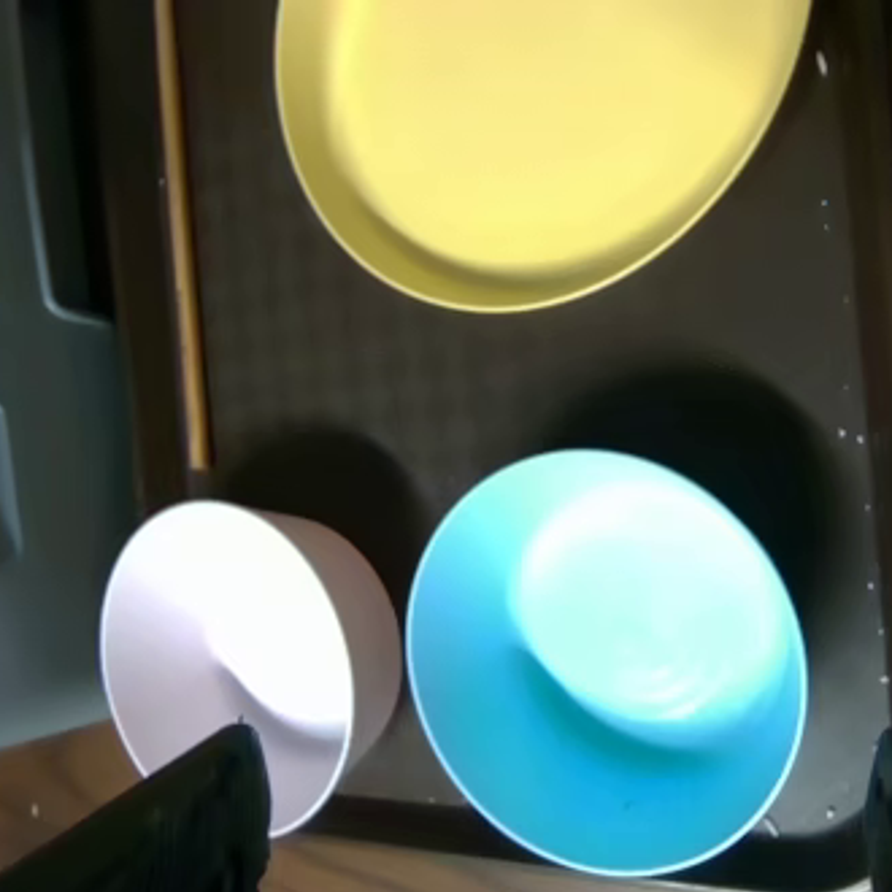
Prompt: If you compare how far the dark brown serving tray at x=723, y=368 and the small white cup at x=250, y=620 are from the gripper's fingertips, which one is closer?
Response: The dark brown serving tray

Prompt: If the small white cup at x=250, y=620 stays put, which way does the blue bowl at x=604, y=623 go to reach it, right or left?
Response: Left

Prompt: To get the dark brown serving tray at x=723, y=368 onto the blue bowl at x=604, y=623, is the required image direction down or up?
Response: Down

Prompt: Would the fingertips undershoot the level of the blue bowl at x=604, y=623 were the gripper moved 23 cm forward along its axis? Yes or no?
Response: No

